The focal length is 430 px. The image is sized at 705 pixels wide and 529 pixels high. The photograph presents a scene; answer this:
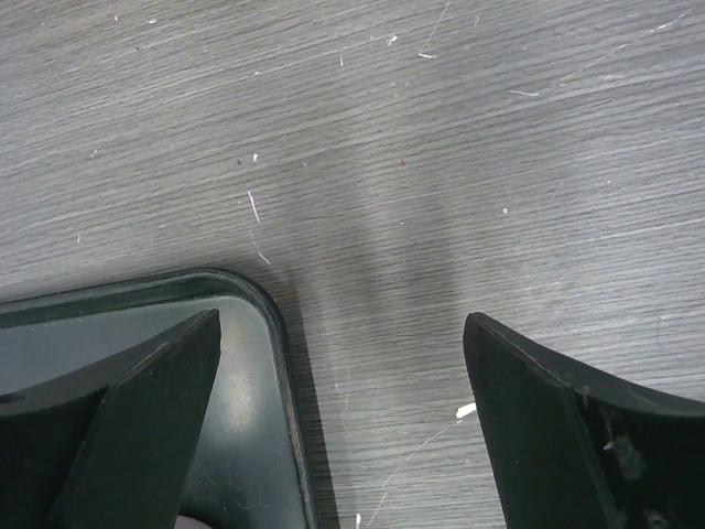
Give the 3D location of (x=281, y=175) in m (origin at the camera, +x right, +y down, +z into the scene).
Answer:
(-0.033, -0.047, 0.217)

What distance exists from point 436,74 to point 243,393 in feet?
0.609

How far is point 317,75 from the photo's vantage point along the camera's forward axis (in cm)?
21.0

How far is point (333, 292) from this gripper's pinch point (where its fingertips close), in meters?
0.067

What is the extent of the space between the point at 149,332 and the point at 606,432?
0.224 metres

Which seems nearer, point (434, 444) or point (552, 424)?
point (552, 424)

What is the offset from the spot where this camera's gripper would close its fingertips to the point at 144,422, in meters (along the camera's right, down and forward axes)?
(-0.042, 0.016, -0.055)

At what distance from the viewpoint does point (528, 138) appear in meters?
0.194

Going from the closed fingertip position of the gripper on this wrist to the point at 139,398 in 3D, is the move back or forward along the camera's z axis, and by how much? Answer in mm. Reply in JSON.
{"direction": "back", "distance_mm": 58}

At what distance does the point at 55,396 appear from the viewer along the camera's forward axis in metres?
0.075

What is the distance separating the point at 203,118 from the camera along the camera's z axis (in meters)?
0.222

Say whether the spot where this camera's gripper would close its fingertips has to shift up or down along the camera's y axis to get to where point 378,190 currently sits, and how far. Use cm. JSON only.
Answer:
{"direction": "up", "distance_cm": 5.6}

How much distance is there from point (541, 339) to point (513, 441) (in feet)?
0.352

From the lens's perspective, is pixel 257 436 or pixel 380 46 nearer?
pixel 380 46

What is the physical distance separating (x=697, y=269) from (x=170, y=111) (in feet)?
0.857

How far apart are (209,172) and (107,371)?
0.152m

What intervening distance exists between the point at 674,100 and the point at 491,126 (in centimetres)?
7.5

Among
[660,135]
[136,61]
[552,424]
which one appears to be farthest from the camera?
[136,61]

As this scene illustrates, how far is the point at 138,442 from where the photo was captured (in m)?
0.091

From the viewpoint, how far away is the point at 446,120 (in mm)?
200

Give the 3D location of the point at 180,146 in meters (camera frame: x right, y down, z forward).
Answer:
(-0.087, -0.065, 0.225)

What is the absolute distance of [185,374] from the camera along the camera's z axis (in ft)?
0.384

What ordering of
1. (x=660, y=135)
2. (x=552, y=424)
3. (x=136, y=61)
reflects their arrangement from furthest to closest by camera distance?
1. (x=136, y=61)
2. (x=660, y=135)
3. (x=552, y=424)

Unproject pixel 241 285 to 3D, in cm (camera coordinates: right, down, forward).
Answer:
(-5.0, 0.8, 20.7)

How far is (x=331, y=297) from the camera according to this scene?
0.216 meters

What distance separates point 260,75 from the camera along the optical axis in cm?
21.5
